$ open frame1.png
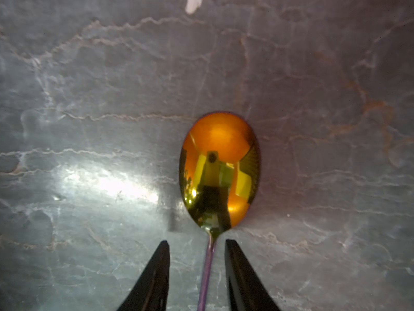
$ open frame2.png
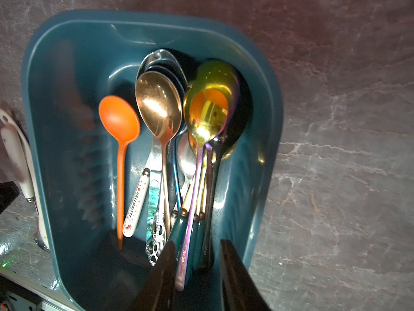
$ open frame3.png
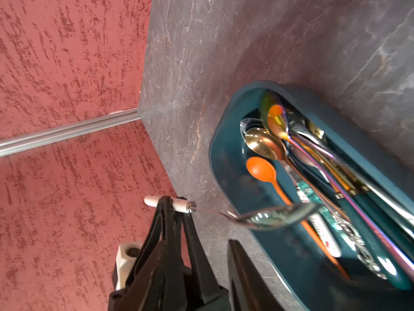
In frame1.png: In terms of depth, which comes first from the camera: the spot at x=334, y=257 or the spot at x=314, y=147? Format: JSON {"estimate": "spot at x=314, y=147"}
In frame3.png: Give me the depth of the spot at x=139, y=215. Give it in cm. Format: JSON {"estimate_cm": 61.1}
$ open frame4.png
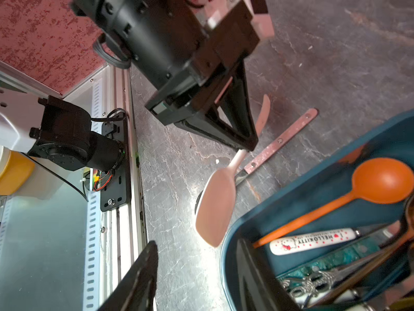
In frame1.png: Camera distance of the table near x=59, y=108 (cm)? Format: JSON {"estimate_cm": 7.6}
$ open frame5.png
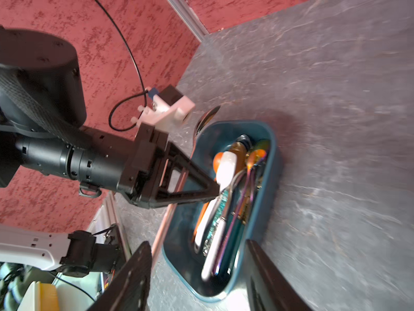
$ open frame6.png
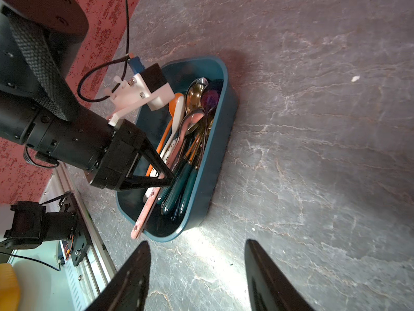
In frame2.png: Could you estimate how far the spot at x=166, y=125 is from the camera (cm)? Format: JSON {"estimate_cm": 14.3}
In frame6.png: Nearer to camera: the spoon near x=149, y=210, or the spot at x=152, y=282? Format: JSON {"estimate": "spoon near x=149, y=210"}
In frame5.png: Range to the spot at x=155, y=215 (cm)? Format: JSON {"estimate_cm": 45.3}
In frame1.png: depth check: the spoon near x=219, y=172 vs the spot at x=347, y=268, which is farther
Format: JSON {"estimate": "spot at x=347, y=268"}
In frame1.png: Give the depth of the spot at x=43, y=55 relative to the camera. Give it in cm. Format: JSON {"estimate_cm": 6.8}
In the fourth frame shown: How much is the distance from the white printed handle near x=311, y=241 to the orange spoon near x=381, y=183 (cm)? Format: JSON {"estimate_cm": 8.5}
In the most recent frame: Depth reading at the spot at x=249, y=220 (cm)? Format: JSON {"estimate_cm": 23.1}
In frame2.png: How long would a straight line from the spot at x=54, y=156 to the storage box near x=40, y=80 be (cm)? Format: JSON {"estimate_cm": 5.3}
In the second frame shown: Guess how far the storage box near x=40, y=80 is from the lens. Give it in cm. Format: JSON {"estimate_cm": 10.9}
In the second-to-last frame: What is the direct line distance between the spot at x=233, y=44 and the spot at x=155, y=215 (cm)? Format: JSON {"estimate_cm": 51.3}
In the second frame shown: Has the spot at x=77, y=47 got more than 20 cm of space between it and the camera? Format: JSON {"estimate": false}
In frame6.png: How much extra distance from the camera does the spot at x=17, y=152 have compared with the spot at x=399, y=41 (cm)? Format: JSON {"estimate_cm": 34.9}
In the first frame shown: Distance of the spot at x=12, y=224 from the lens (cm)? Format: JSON {"estimate_cm": 9.5}
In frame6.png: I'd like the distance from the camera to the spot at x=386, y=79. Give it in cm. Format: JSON {"estimate_cm": 19.2}
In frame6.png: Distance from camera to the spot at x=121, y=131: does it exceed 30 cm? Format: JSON {"estimate": false}
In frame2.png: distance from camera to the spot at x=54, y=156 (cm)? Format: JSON {"estimate_cm": 13.1}
